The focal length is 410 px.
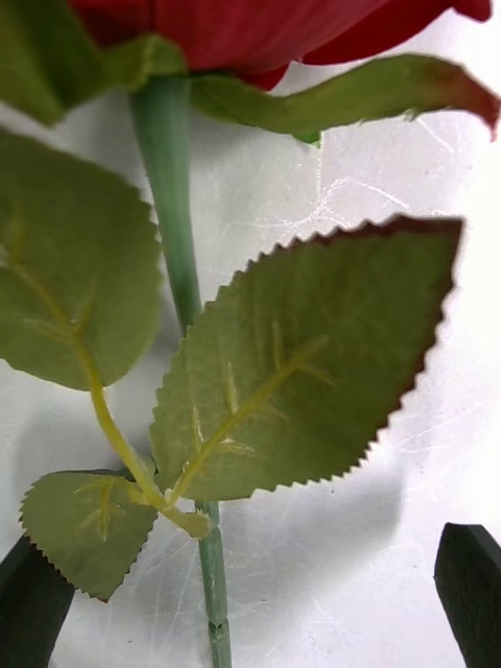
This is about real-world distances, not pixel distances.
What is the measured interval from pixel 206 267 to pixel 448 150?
56 millimetres

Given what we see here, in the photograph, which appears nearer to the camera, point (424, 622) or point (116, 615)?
point (116, 615)

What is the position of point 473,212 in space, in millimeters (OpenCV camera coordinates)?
(50, -27, 89)

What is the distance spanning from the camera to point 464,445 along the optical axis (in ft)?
0.352

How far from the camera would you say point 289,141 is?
0.257 ft

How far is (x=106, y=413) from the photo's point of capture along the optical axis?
8.7 centimetres

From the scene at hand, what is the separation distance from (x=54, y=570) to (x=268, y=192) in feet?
0.293

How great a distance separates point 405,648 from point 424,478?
2.50 inches

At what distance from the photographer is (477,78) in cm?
8.0

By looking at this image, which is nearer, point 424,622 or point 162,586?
point 162,586

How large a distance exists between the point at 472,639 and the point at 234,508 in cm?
5.5

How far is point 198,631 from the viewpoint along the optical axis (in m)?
0.111

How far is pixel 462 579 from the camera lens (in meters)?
0.086

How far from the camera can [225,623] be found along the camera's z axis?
0.112 meters

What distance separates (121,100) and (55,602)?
0.328ft

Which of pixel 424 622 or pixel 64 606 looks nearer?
pixel 64 606

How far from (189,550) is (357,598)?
5.4cm

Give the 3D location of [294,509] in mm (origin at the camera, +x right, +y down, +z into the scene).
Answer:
(13, 44, 104)

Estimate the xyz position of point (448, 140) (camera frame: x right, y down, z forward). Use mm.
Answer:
(42, -40, 83)

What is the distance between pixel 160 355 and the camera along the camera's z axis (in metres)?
0.086

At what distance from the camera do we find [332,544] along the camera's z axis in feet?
0.360
